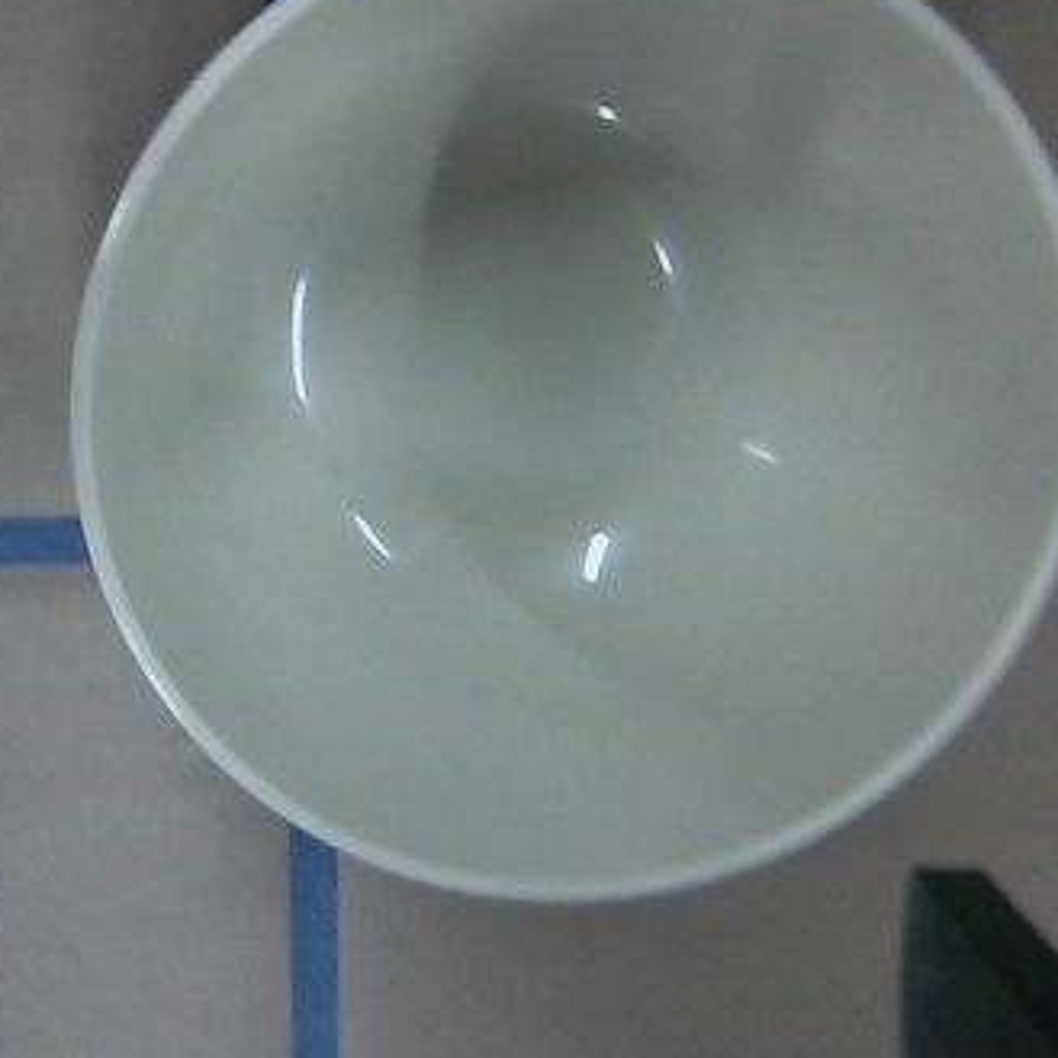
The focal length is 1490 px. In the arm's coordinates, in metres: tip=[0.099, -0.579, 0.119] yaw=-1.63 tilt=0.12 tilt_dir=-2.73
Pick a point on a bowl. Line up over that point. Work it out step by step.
Bowl: at (586, 381)
Spot straight below the gripper: (358, 547)
Error right in the image ≈ 0.045 m
Error up in the image ≈ 0.027 m
Image right, in the arm's axes = (cos(yaw), sin(yaw)) = (cos(-1.63), sin(-1.63)) = (-0.059, -0.998)
Image up, in the arm's axes = (-sin(yaw), cos(yaw)) = (0.998, -0.059)
Move = error right · image right + error up · image up = 0.045 · (-0.059, -0.998) + 0.027 · (0.998, -0.059) = (0.024, -0.047) m
Target = tip + move = (0.099, -0.579) + (0.024, -0.047) = (0.123, -0.626) m
Distance to move = √(0.024² + (-0.047)²) = 0.053 m
Already lined up (within 0.02 m)? 0.053 ≥ 0.02, so no
